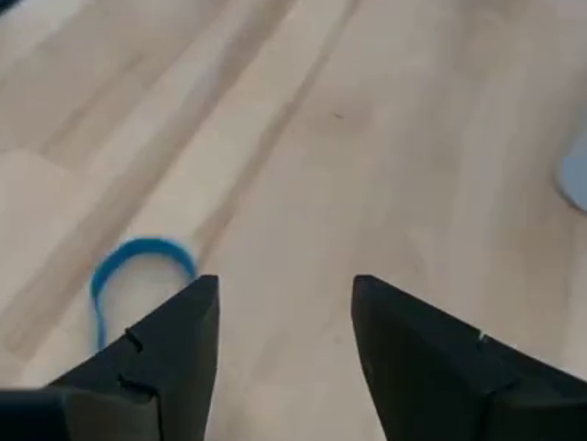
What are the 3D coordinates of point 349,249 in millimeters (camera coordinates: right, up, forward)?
(30, -16, 268)

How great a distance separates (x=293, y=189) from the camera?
0.28m

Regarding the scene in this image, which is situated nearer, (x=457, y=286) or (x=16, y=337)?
(x=16, y=337)

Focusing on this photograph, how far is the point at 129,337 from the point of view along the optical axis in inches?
2.79

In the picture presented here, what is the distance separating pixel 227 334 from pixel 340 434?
68 millimetres

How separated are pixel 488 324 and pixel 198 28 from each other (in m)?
0.28

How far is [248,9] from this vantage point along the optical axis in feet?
1.23

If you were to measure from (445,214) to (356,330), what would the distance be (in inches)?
7.99

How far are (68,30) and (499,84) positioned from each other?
12.73 inches

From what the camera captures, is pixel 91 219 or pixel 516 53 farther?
pixel 516 53

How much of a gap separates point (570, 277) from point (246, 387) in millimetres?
192

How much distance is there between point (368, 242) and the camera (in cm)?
27.3

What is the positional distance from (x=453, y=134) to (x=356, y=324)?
0.26 metres

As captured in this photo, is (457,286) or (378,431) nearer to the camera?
(378,431)

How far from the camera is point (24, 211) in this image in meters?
0.25

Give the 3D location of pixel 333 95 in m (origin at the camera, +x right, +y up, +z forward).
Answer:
(0.026, 0.087, 0.333)

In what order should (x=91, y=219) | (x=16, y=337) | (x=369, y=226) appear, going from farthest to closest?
(x=369, y=226) → (x=91, y=219) → (x=16, y=337)

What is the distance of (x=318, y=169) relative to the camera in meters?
0.29

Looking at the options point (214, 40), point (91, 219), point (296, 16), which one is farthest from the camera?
point (296, 16)

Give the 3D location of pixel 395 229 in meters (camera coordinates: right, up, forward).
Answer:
(0.058, -0.005, 0.281)

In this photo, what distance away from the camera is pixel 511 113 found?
351 millimetres

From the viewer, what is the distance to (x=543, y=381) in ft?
0.21

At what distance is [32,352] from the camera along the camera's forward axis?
0.683ft
